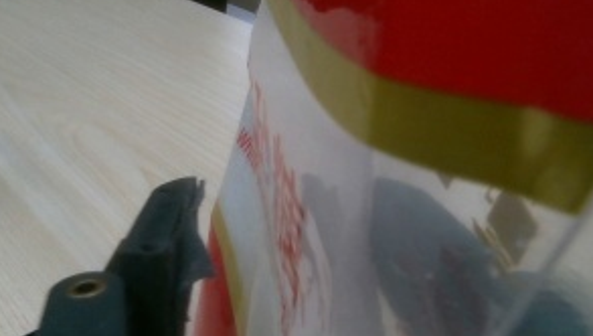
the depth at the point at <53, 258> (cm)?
Around 18.5 centimeters.
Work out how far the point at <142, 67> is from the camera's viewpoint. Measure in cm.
Around 39.9 centimeters.
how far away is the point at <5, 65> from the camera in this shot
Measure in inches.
Around 13.7 inches.
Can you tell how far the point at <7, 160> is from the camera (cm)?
Around 23.9 centimeters.
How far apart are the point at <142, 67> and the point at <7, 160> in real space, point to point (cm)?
Around 18.5 centimeters.
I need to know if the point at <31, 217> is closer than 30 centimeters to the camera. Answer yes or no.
Yes.
